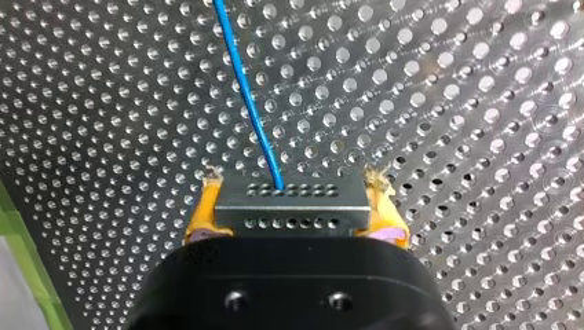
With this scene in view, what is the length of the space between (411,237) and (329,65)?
0.136 meters

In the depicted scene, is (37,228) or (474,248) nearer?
(474,248)

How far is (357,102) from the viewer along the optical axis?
279 millimetres

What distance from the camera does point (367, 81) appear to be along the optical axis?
272 mm

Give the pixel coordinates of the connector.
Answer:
(289, 211)

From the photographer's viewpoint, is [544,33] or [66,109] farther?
[66,109]

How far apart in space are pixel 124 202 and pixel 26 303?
0.233 m

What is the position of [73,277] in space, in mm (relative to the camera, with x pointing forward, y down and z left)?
(449, 109, 237)

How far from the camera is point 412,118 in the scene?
0.889 ft

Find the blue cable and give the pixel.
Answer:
(249, 96)

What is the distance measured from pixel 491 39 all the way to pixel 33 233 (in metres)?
0.462

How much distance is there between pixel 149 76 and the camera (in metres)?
0.327

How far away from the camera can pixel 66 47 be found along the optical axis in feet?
1.127

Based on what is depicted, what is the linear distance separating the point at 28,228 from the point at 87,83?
0.198 metres

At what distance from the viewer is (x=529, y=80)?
0.795 ft

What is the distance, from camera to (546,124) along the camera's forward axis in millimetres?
248

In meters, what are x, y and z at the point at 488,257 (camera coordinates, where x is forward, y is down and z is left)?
(0.291, 0.057, -0.136)

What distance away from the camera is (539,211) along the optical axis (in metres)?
0.268

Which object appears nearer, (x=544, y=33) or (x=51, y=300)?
(x=544, y=33)
